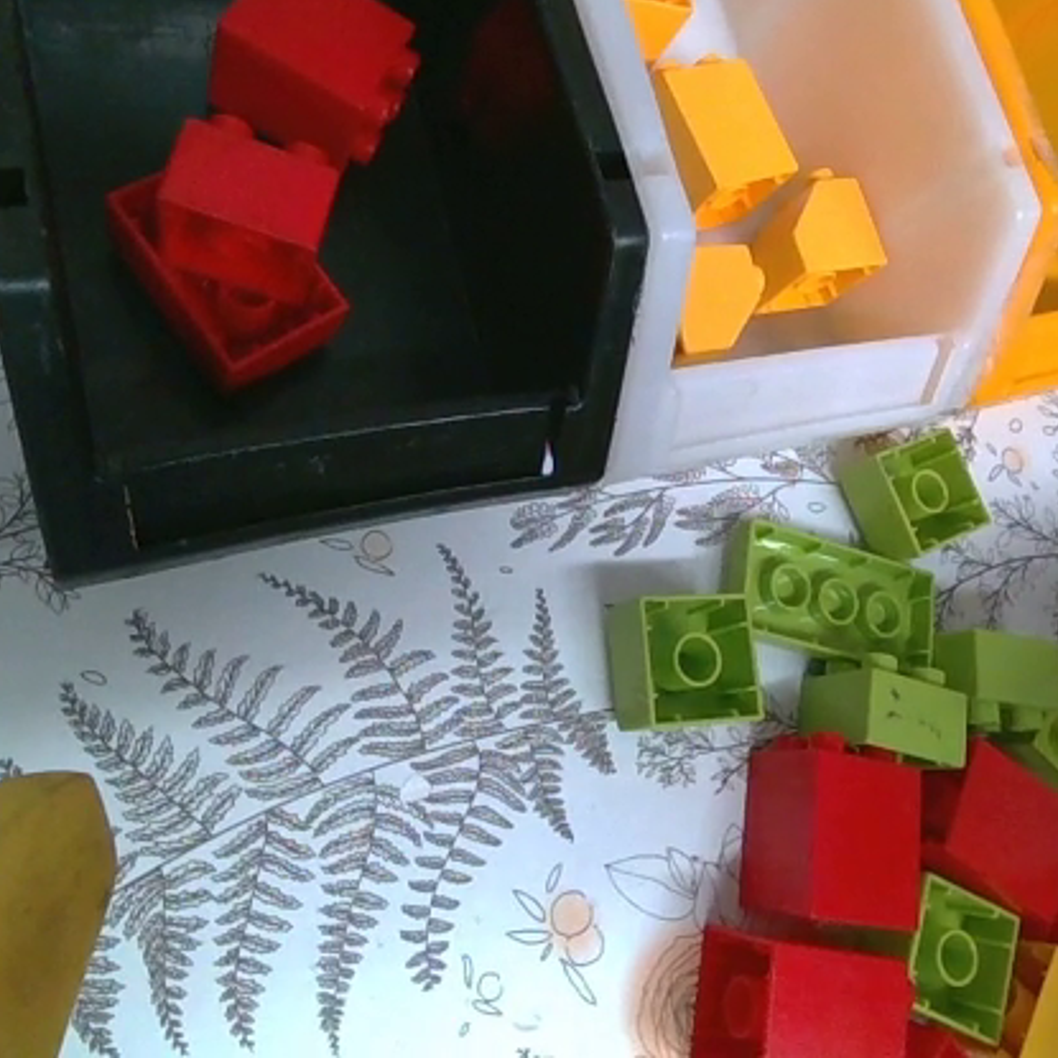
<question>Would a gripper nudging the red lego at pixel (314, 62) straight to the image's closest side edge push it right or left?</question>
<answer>left</answer>
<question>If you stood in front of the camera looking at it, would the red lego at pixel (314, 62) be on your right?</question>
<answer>yes</answer>
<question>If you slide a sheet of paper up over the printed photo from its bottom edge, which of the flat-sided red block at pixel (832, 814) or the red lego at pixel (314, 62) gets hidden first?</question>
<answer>the flat-sided red block</answer>
